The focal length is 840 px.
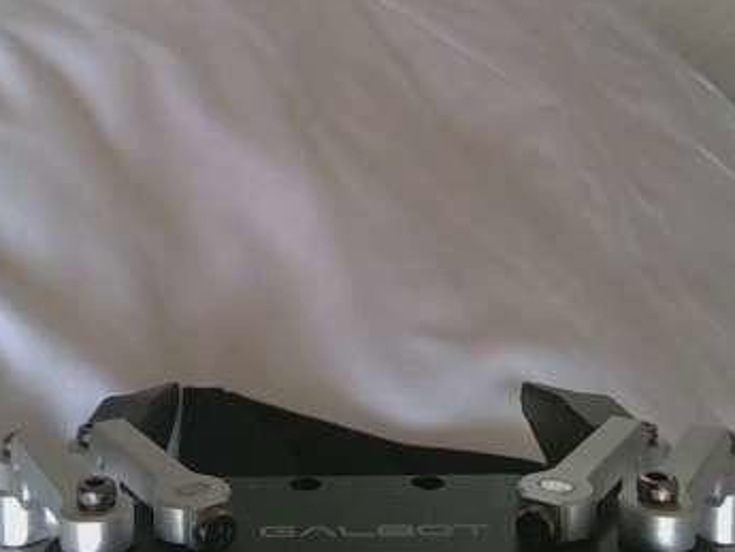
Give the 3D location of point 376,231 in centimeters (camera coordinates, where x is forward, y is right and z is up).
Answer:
(32.6, 0.3, 1.7)

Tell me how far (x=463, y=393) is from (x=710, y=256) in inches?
15.89

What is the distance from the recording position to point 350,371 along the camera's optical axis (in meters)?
0.28

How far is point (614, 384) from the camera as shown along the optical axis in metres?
0.36

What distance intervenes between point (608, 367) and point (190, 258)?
0.19 meters

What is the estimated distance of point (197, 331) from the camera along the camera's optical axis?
247 millimetres

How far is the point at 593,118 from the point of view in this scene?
2.138ft

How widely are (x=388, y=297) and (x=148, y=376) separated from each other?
10.7 cm

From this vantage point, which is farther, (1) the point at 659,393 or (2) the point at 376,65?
(2) the point at 376,65

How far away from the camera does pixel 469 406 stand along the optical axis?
296mm

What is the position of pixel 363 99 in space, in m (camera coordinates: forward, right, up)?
(0.405, -0.002, 0.086)

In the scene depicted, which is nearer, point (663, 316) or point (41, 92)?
point (41, 92)

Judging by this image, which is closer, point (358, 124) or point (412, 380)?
point (412, 380)

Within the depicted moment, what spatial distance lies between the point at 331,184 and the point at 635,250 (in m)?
0.27

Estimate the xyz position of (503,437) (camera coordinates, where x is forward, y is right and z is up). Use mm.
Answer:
(296, 46, -55)

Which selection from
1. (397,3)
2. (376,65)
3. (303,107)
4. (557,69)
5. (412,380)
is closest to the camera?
(412,380)

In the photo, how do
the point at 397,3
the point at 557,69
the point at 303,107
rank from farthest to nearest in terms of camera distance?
the point at 557,69 → the point at 397,3 → the point at 303,107

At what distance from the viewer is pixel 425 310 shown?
31.4 centimetres

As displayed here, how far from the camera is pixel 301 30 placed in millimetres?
407

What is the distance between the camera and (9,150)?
0.23 m

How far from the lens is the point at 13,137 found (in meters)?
0.23

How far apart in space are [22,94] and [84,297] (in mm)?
73

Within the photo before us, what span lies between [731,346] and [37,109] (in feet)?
1.45
